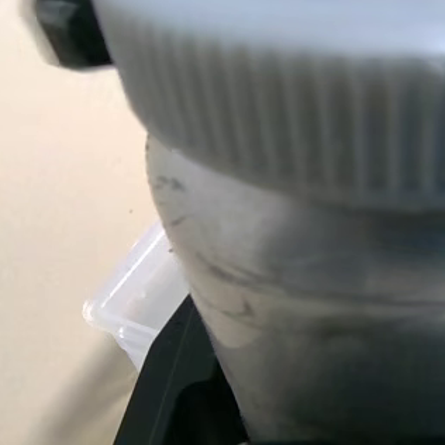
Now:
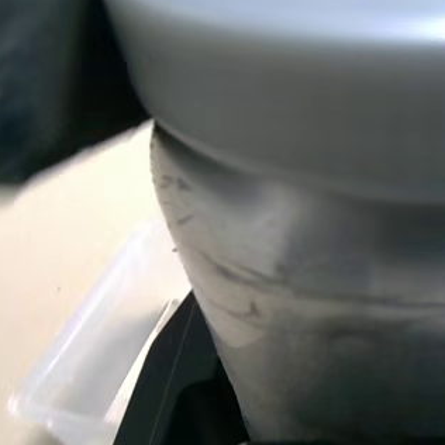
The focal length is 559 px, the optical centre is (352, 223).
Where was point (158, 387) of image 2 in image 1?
on the gripper
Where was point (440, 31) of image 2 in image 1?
moved
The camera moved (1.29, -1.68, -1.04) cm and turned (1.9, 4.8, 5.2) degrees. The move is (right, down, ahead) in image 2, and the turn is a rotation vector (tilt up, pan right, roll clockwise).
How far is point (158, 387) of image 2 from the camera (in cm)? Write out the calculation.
In image 1: it moves with the camera, so can't triangulate
Depth ≈ 8.1 cm
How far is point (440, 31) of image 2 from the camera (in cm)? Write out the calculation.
In image 1: it moved, so can't triangulate
Depth ≈ 4.5 cm
